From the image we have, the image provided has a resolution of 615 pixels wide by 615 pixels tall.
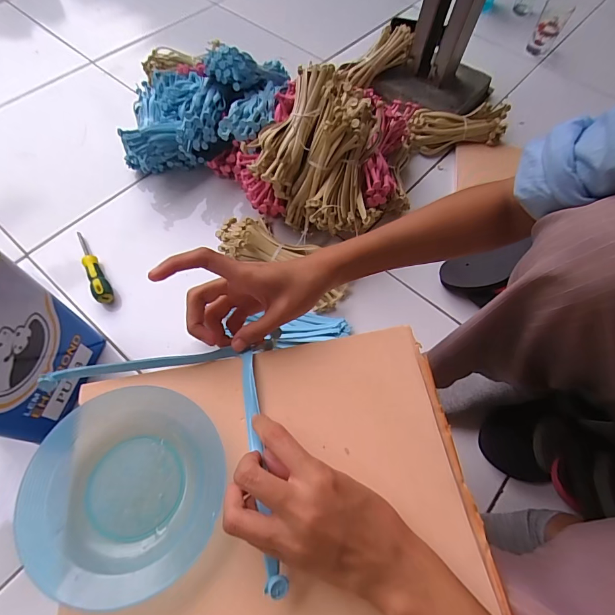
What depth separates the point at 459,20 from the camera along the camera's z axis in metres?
0.698

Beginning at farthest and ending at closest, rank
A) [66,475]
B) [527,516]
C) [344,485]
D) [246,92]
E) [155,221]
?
[155,221]
[246,92]
[527,516]
[66,475]
[344,485]

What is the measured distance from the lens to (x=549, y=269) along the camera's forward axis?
0.248 metres

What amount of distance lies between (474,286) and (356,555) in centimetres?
46.9

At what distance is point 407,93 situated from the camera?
78.9 centimetres

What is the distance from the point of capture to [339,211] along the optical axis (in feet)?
1.889

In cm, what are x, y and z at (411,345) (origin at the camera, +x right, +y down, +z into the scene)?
(8.9, 3.3, 31.8)

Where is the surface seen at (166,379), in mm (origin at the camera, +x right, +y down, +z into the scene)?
(-113, 58, 299)

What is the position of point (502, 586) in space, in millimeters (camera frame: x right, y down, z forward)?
(133, 190, 253)

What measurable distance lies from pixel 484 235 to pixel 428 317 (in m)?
0.281

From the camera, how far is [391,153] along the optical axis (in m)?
0.680

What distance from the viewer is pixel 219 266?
282 mm

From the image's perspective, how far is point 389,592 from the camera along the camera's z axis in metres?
0.221

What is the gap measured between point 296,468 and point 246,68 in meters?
0.648

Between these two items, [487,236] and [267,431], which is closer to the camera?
[267,431]

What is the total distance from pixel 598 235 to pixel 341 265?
0.582 ft

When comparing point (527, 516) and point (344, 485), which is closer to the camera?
point (344, 485)

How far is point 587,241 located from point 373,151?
432 millimetres

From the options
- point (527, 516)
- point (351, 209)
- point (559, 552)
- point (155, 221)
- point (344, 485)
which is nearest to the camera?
point (344, 485)

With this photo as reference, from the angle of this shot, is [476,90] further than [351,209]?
Yes

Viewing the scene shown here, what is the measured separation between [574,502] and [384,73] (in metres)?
0.835

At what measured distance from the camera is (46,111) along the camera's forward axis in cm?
84.5

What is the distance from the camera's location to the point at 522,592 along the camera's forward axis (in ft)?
0.825
